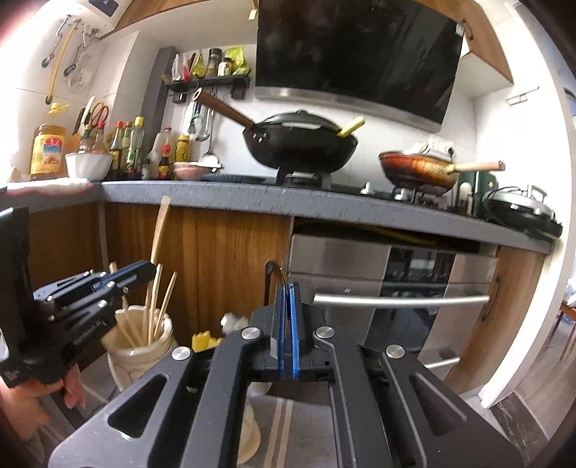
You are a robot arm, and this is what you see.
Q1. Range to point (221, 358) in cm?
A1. 6.5 centimeters

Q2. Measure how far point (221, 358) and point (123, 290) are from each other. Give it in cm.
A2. 13.4 centimeters

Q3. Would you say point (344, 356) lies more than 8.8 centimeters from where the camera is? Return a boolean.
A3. False

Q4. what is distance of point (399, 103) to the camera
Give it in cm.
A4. 76.8 centimeters

